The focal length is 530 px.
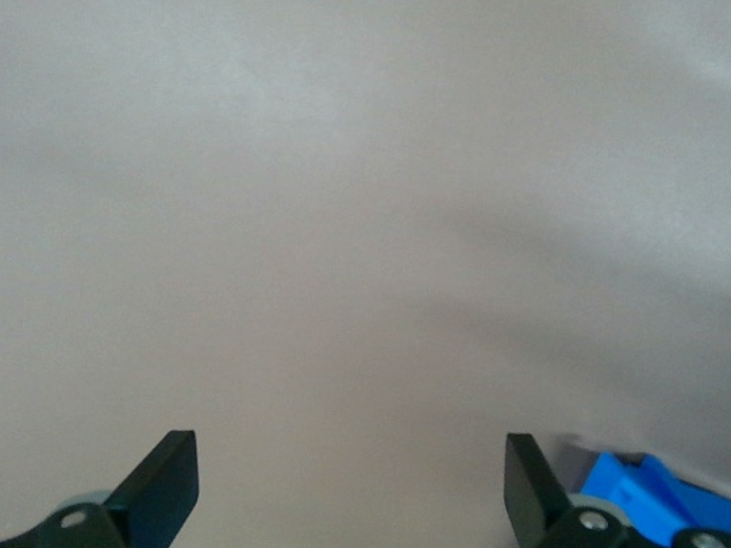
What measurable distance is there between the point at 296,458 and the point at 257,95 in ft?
1.319

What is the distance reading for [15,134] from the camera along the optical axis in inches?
21.73

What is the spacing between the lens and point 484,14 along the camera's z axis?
0.491 m

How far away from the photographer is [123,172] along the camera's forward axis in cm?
55.2

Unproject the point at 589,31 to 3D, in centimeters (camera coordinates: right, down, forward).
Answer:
(21.5, -23.2, 48.8)

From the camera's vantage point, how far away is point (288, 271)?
0.563m

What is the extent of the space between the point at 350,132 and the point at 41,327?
409 millimetres

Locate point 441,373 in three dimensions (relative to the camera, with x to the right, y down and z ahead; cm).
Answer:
(8.3, 10.9, 57.4)

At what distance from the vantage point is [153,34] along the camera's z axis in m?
0.519

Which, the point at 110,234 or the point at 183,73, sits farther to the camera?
the point at 110,234

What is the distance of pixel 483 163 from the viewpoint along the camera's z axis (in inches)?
20.62

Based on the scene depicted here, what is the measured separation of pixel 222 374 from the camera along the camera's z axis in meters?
0.594

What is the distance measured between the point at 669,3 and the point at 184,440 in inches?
22.11

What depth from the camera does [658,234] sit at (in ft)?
1.720

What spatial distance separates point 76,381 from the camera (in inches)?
24.00

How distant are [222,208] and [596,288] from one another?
1.318 ft

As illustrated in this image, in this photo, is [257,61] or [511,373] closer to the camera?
[257,61]

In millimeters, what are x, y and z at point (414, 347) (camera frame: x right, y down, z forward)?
(53, 80, 570)

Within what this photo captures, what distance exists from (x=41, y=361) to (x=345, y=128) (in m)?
0.434

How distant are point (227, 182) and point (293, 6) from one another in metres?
0.185
